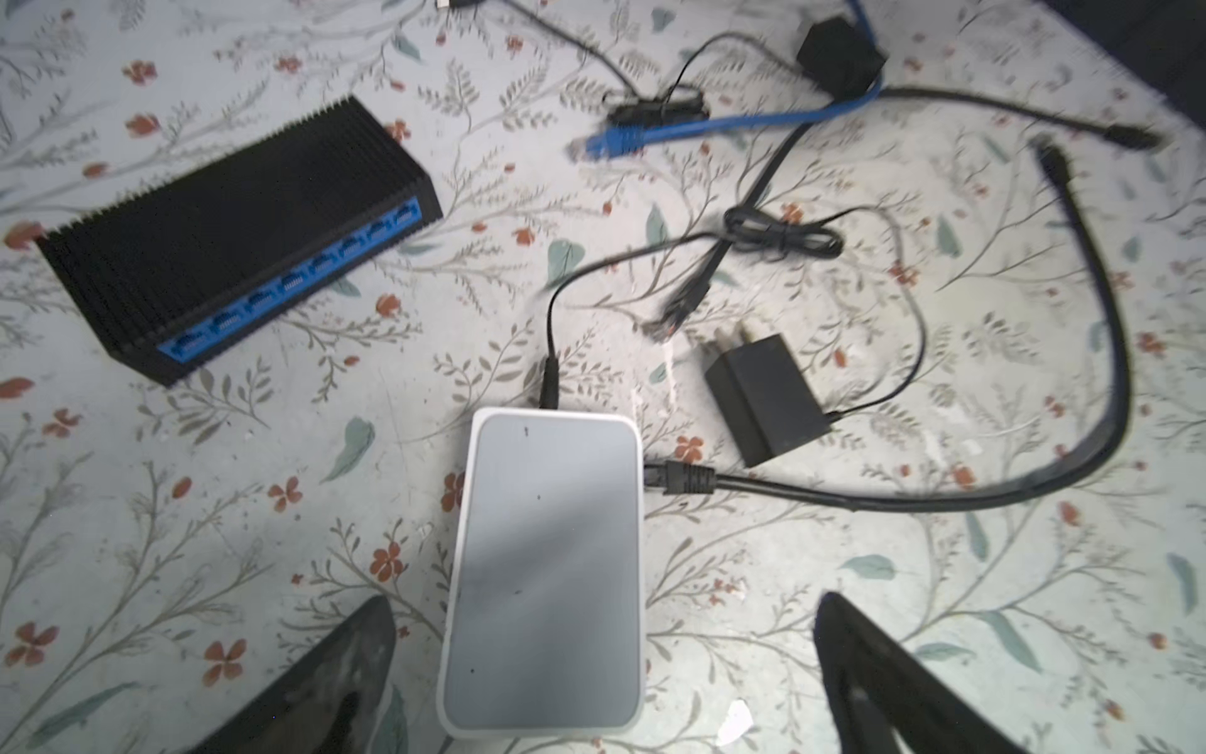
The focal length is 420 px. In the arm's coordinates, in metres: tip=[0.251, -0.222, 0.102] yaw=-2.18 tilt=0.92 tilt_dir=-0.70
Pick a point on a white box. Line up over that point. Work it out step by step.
White box: pixel (548, 567)
Going straight down, the gripper lands at: (577, 613)
Error right in the picture ≈ -0.011 m
Error up in the picture ≈ 0.014 m
Picture right, in the arm's axes = (cos(yaw), sin(yaw)) = (cos(-2.18), sin(-2.18)) = (-0.572, -0.820)
Picture up, in the arm's axes = (-sin(yaw), cos(yaw)) = (0.820, -0.572)
Move = error right * picture right + error up * picture up = -0.011 * (-0.572, -0.820) + 0.014 * (0.820, -0.572) = (0.018, 0.001) m
Goal = tip + move = (0.251, -0.222) + (0.018, 0.001) = (0.269, -0.221) m
Length of the move = sqrt(0.018^2 + 0.001^2) = 0.018 m
Already lined up (within 0.02 m)? 0.018 < 0.02, so yes
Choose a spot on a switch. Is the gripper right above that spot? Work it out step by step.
Switch: pixel (221, 235)
Going straight down, the gripper lands at: (577, 613)
Error right in the picture ≈ -0.156 m
Error up in the picture ≈ 0.136 m
Picture right, in the arm's axes = (cos(yaw), sin(yaw)) = (cos(-2.18), sin(-2.18)) = (-0.572, -0.820)
Picture up, in the arm's axes = (-sin(yaw), cos(yaw)) = (0.820, -0.572)
Move = error right * picture right + error up * picture up = -0.156 * (-0.572, -0.820) + 0.136 * (0.820, -0.572) = (0.201, 0.050) m
Goal = tip + move = (0.251, -0.222) + (0.201, 0.050) = (0.452, -0.172) m
Length of the move = sqrt(0.201^2 + 0.050^2) = 0.207 m
Lined up (within 0.02 m)? 0.207 >= 0.02, so no
